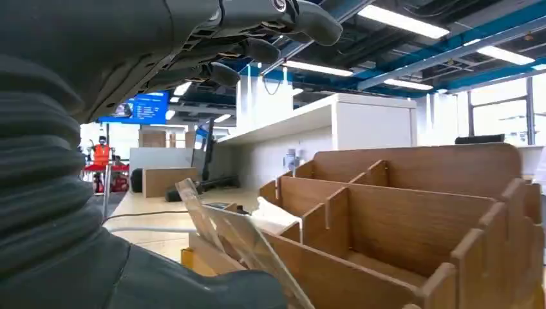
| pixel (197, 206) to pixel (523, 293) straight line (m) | 0.201 |
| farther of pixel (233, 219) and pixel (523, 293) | pixel (523, 293) |
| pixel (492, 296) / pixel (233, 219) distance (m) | 0.126 |
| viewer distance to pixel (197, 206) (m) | 0.200 |
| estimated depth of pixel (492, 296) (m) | 0.129 |
